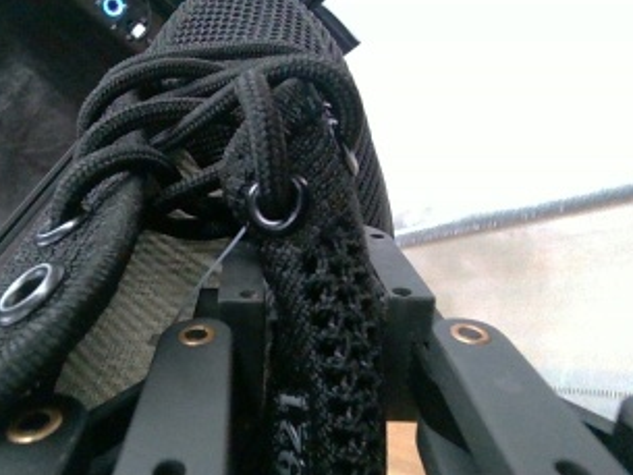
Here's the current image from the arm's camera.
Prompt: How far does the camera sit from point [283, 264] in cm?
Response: 8 cm

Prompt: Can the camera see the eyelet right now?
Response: yes

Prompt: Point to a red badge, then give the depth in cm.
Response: can't see any red badge

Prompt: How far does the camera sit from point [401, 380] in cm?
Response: 8 cm

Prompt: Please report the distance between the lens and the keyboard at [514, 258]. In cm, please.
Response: can't see any keyboard

